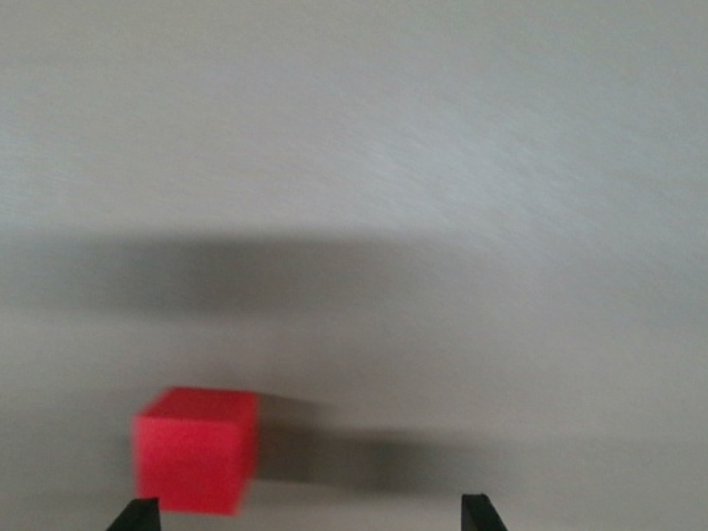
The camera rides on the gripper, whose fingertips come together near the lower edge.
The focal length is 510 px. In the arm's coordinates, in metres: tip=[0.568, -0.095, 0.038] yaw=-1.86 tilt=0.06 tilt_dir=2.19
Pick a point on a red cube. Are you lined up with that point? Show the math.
Red cube: at (197, 448)
Spot straight below the gripper: (322, 446)
Offset right in the image ≈ -0.040 m
Offset up in the image ≈ 0.014 m
Image right, in the arm's axes = (cos(yaw), sin(yaw)) = (cos(-1.86), sin(-1.86)) = (-0.285, -0.958)
Image up, in the arm's axes = (-sin(yaw), cos(yaw)) = (0.958, -0.285)
Move = offset right × image right + offset up × image up = -0.040 × (-0.285, -0.958) + 0.014 × (0.958, -0.285) = (0.025, 0.034) m
Target = tip + move = (0.568, -0.095) + (0.025, 0.034) = (0.593, -0.061) m
Length of the move = √(0.025² + 0.034²) = 0.042 m
Lined up (within 0.02 m)? 0.042 ≥ 0.02, so no
